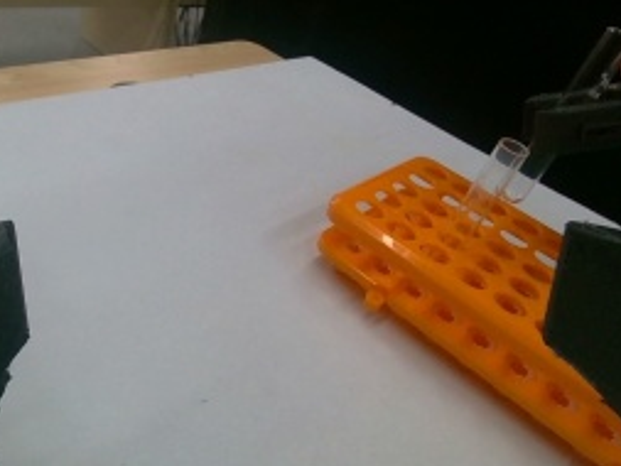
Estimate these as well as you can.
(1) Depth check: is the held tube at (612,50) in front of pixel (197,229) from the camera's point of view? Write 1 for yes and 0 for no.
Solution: 1
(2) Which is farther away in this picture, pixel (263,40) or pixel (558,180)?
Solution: pixel (263,40)
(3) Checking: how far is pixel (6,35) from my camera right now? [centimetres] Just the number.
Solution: 199.6
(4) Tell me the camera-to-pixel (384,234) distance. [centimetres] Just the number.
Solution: 30.9
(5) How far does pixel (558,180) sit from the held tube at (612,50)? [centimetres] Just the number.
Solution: 90.3
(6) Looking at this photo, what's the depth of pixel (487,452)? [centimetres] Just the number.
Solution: 27.5
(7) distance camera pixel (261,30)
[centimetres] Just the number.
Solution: 150.2
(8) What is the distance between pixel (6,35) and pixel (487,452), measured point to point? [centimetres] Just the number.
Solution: 235.4
